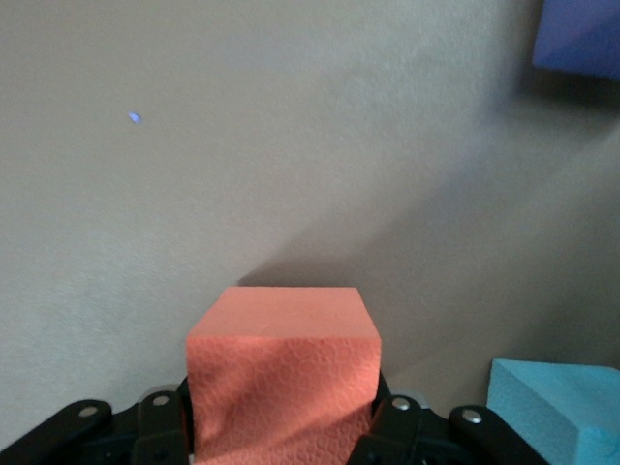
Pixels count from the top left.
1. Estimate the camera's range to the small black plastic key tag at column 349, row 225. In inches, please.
Not found.
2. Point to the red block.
column 282, row 373
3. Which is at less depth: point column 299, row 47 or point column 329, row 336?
Point column 329, row 336.
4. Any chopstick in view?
No.
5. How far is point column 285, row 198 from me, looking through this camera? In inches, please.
6.9 inches.
